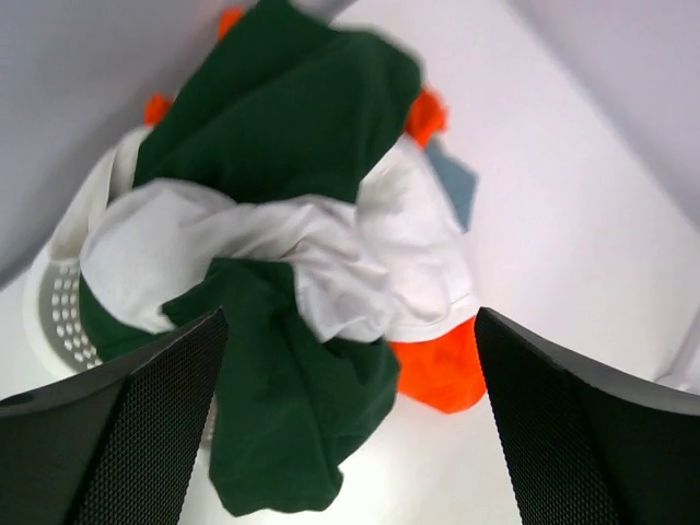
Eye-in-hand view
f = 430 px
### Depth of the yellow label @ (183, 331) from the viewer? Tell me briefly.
I can't find the yellow label in this picture.

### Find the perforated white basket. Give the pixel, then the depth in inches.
(61, 311), 12.1 in

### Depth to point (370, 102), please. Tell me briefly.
Point (370, 102) appears at a camera distance of 11.9 in.

